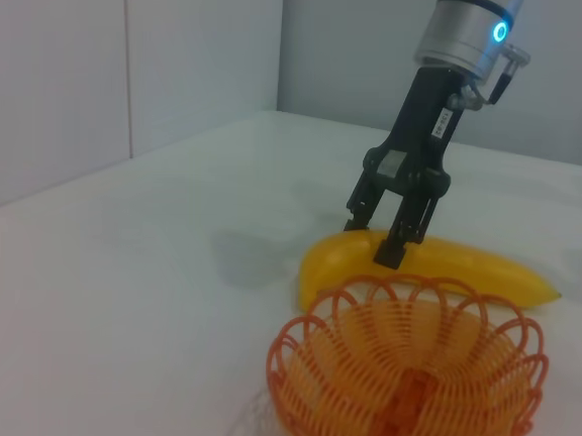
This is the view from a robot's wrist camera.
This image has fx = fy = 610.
The depth at the banana @ (x=475, y=263) is 466 millimetres.
distance from the banana @ (x=475, y=263) to the spot at (x=311, y=390) is roughly 198 millimetres
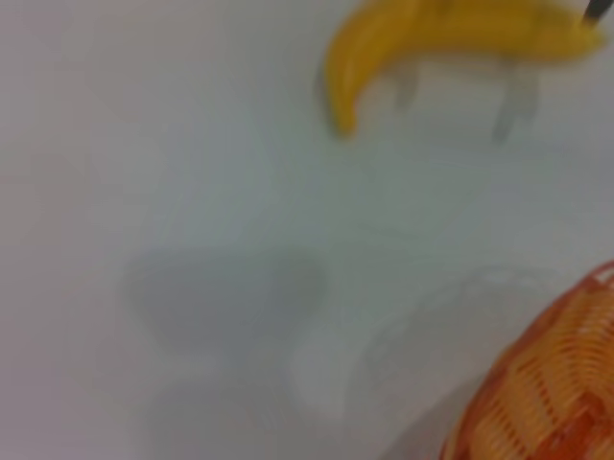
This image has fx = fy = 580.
The depth at the banana @ (x=432, y=38) is 378 millimetres.
distance from the banana @ (x=432, y=38) to the spot at (x=275, y=297) is roughly 197 millimetres
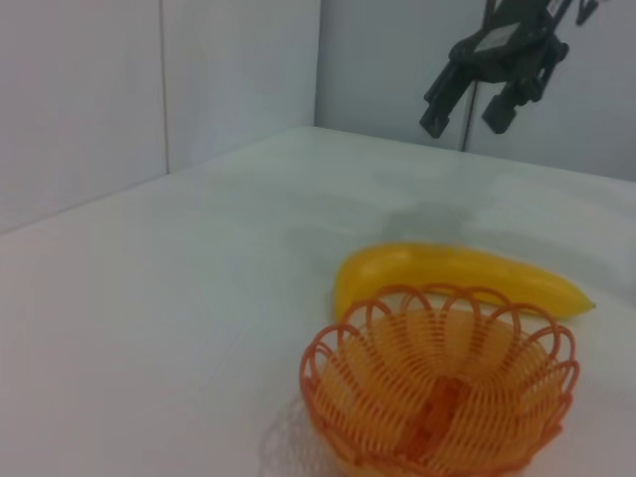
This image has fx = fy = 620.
The depth at the basket @ (x=490, y=392) is 355 millimetres.
distance from the spot at (x=548, y=449) to the spot at (x=598, y=370) is roughly 98 millimetres
